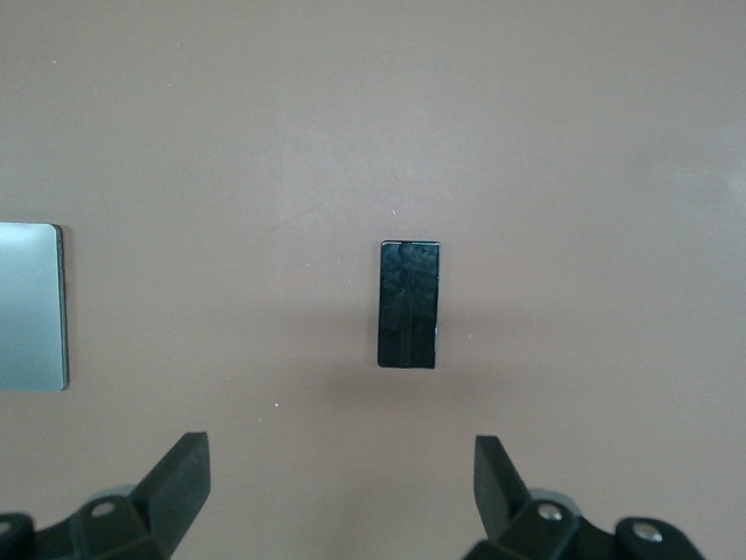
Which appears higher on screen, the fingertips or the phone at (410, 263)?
In the image, the phone at (410, 263) appears higher than the fingertips.
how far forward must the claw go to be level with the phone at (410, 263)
Counting only the direction the gripper points, the phone at (410, 263) is ahead of the jaw tips by 38.9 cm.
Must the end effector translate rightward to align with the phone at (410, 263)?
yes
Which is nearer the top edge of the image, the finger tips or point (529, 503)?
The finger tips are nearer the top of the image than point (529, 503).
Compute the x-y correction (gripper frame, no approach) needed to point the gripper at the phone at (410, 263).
The in-plane displacement from the gripper axis to the phone at (410, 263) amounts to 5.7 cm right and 3.8 cm up.
